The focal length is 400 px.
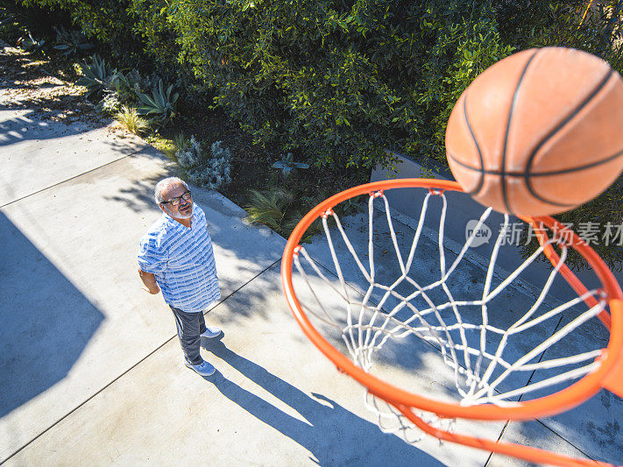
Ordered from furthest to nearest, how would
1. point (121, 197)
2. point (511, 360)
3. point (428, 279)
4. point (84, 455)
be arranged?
point (121, 197), point (428, 279), point (511, 360), point (84, 455)

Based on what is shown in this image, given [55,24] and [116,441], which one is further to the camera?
[55,24]

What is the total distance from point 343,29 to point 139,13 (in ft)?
12.4

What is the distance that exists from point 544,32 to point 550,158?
119 inches

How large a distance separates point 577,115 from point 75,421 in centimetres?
401

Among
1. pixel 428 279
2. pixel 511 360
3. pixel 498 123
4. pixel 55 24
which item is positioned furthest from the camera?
pixel 55 24

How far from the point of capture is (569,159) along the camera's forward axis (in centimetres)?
164

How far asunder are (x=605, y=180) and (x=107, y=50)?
9346 millimetres

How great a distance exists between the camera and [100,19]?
7.01 m

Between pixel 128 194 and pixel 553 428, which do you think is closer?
pixel 553 428

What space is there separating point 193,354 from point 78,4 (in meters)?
6.81

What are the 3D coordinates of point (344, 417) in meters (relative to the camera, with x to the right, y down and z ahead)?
(0.28, 1.55, 3.34)

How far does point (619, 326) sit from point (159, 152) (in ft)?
20.0

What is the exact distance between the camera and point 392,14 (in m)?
4.10

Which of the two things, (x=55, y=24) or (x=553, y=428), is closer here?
(x=553, y=428)

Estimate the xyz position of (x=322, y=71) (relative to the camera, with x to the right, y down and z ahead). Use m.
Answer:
(0.13, -1.90, 4.65)

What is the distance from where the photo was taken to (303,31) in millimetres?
4457

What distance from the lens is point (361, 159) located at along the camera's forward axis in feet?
17.7

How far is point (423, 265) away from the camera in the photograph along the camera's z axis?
183 inches

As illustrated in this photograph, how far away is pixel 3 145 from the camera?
6.22 meters

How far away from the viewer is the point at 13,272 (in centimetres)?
440

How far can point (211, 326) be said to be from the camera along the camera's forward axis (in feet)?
13.0

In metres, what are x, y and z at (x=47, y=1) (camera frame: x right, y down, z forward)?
(-4.95, -4.36, 7.41)
